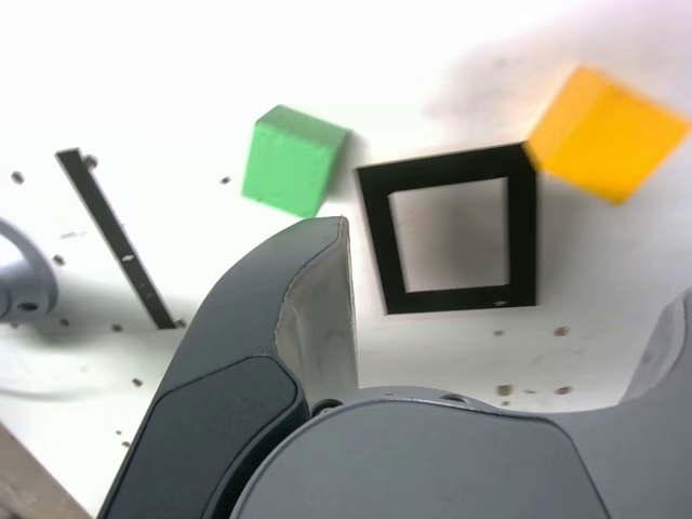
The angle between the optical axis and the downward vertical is 34 degrees.
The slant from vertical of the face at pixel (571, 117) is 1 degree.
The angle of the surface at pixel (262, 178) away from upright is 88 degrees.
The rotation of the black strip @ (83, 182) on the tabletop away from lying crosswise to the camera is 76 degrees.
